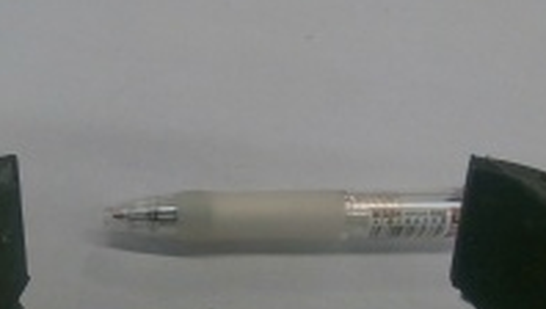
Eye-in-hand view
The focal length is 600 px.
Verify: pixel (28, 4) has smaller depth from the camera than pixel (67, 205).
No.
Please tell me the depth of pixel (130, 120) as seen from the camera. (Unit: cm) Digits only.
16.0
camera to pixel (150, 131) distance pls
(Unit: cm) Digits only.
15.9
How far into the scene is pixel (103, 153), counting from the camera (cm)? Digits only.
15.1
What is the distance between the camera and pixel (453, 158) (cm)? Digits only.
17.8
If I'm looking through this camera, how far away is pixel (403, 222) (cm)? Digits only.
14.6
